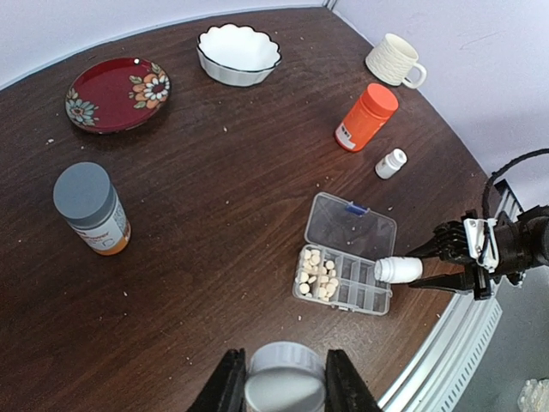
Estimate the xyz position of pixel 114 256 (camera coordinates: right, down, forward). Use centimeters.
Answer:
(-18.4, 4.5, 27.8)

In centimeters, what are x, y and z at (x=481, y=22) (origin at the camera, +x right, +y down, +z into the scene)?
(46.1, -44.4, 45.7)

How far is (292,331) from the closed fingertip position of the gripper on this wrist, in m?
0.23

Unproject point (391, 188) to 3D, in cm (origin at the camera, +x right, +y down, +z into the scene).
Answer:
(17.7, -4.3, 44.8)

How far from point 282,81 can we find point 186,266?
1.151 feet

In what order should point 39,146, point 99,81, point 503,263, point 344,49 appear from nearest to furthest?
point 503,263 → point 39,146 → point 99,81 → point 344,49

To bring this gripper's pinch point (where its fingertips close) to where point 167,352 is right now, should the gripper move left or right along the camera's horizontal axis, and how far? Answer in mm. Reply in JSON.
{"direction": "left", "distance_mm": 119}

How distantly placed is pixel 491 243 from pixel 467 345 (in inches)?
10.03

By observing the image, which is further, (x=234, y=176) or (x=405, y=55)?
(x=405, y=55)

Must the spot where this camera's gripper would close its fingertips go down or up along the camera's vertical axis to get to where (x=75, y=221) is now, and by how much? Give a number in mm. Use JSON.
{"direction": "up", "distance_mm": 47}

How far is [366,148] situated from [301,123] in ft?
0.39

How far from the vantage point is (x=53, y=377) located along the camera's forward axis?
0.664ft

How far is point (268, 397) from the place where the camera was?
0.08 meters

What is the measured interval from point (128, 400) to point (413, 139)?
2.025 ft

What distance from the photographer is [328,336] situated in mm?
319

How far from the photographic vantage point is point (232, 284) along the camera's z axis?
0.31 metres

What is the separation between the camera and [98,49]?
0.38m

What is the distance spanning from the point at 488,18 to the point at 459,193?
0.43m

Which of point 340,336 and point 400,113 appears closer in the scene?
point 340,336

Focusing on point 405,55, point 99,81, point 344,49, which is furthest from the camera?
point 344,49

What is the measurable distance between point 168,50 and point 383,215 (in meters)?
0.46

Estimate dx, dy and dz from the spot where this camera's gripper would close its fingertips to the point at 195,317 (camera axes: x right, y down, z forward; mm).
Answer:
(-93, 55, 190)

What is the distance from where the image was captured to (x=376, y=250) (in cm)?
38.8

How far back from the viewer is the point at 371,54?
0.57m

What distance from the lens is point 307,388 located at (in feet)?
0.27

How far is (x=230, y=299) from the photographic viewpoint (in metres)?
0.30

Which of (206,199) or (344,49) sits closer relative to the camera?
(206,199)
